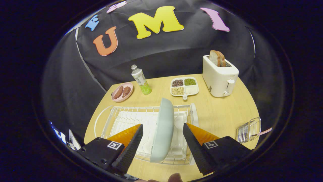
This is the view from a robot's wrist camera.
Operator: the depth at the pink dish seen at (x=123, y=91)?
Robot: 57.5 cm.
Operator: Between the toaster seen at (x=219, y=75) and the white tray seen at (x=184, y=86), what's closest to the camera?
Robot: The toaster.
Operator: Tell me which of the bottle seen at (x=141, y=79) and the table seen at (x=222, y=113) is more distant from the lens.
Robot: The bottle.
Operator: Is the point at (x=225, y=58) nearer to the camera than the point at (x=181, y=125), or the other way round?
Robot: The point at (x=181, y=125).
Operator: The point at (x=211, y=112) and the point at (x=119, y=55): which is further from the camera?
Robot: The point at (x=119, y=55).
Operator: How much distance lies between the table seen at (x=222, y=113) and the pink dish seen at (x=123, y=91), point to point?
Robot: 66.6 cm.
